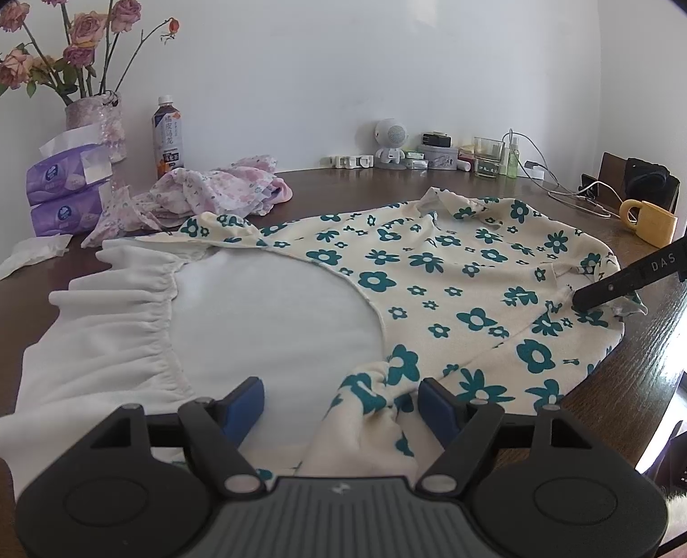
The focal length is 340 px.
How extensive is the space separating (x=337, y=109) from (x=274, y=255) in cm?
61.2

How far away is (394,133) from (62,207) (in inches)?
29.10

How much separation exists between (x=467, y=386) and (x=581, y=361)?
0.092 m

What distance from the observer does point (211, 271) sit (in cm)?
27.8

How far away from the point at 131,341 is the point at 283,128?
0.677 m

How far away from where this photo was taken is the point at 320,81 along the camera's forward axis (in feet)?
2.350

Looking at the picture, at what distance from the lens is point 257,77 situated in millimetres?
652

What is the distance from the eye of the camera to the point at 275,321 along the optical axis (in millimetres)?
219

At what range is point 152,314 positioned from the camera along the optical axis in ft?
0.692

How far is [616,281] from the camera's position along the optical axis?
0.181 metres

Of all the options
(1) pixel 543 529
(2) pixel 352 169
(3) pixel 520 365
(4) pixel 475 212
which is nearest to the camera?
(1) pixel 543 529

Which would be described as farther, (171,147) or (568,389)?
(171,147)

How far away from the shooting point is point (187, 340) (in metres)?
0.197

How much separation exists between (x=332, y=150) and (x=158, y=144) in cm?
42.3

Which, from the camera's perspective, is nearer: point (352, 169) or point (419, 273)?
point (419, 273)

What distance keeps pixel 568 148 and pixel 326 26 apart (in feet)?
3.859

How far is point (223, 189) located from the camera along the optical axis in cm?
42.4

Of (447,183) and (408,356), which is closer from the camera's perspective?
(408,356)

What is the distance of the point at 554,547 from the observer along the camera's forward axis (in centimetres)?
3.3

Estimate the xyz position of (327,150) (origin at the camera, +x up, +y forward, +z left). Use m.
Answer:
(0.326, 0.805, 0.039)

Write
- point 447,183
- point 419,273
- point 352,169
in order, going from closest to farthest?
point 419,273 → point 447,183 → point 352,169

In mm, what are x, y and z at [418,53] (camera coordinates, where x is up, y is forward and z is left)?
(642, 770, -208)

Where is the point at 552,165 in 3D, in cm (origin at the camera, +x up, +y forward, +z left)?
(50.9, 117.6, -89.3)
